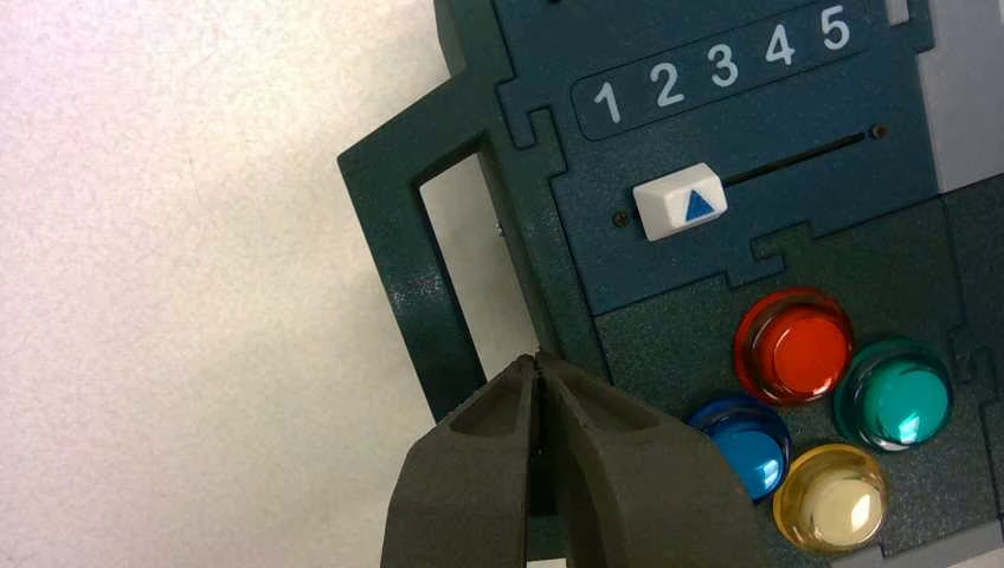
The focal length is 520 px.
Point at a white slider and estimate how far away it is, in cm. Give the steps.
Pixel: (680, 201)
Endpoints: (639, 215), (722, 186)
Span in the image = √((722 - 639)² + (215 - 186)²) = 88 px
Physical span ≈ 2.0 cm
Distance = focal length × physical span / span in the image = 520 × 2.0 / 88 = 11.8 cm
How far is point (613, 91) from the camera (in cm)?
12.3
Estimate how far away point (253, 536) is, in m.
0.228
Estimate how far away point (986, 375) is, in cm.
14.4
